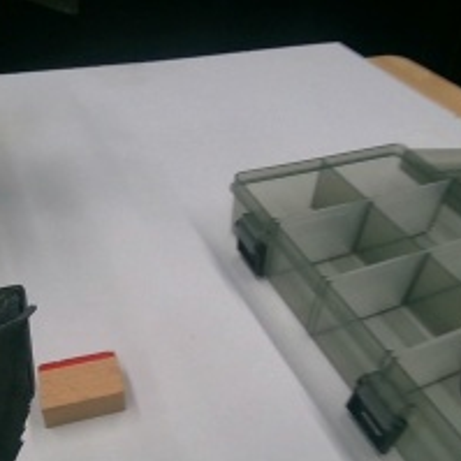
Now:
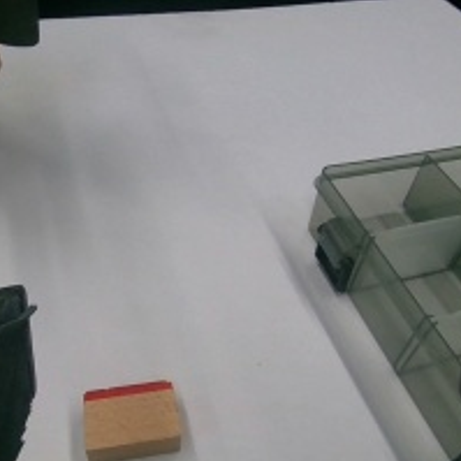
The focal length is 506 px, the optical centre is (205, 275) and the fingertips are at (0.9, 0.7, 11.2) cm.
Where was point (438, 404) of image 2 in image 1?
[342, 351]
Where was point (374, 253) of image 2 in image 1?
[281, 237]
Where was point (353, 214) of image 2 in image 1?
[262, 208]
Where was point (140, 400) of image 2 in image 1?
[88, 367]
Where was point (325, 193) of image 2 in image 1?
[240, 195]
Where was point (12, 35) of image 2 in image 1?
out of view
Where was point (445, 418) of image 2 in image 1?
[347, 360]
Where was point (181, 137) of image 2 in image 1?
[117, 163]
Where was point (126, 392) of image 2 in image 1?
[74, 362]
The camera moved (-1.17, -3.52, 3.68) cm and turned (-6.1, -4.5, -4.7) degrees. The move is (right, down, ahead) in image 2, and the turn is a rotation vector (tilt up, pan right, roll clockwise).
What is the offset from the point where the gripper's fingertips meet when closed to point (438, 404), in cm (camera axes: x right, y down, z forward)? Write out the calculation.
Match in image 1: (342, 351)
Lens distortion: small
Corrected for the turn = (342, 351) rotated by (6.1, 4.5, 4.7) degrees = (379, 310)
Shift in y = 310 - 404 = -94 px
Pixels from centre = 310 - 275 = 35 px
Depth = (focal length × move down - pixels from centre × move ahead) / shift = (506 × (-3.52) - 35 × 3.68) / (-94) = (-1781.12 - 128.8) / (-94) = -1909.92 / (-94) = 20.3 cm
Right of the camera ≈ 9.5 cm
Down from the camera ≈ 5.2 cm
From the fingertips = (right, down, depth) - fingertips = (9.5, 5.2, 20.3) - (0.9, 0.7, 11.2) = (8.6, 4.5, 9.1) cm
Would the fingertips close on that exact spot? no
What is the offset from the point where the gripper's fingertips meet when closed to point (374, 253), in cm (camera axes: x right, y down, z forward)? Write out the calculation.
Match in image 1: (281, 237)
Lens distortion: small
Corrected for the turn = (281, 237) rotated by (6.1, 4.5, 4.7) degrees = (329, 189)
Shift in y = 189 - 253 = -64 px
Pixels from centre = 189 - 275 = -86 px
Depth = (focal length × move down - pixels from centre × move ahead) / shift = (506 × (-3.52) - (-86) × 3.68) / (-64) = (-1781.12 - (-316.48)) / (-64) = -1464.64 / (-64) = 22.9 cm
Right of the camera = (x - centre x) × depth / focal length = (374 - 205) × 22.9 / 506 = 7.6 cm
Down from the camera = (y - centre y) × depth / focal length = (253 - 275) × 22.9 / 506 = -1.0 cm
From the fingertips = (right, down, depth) - fingertips = (7.6, -1.0, 22.9) - (0.9, 0.7, 11.2) = (6.7, -1.7, 11.7) cm
Would the fingertips close on that exact spot? no
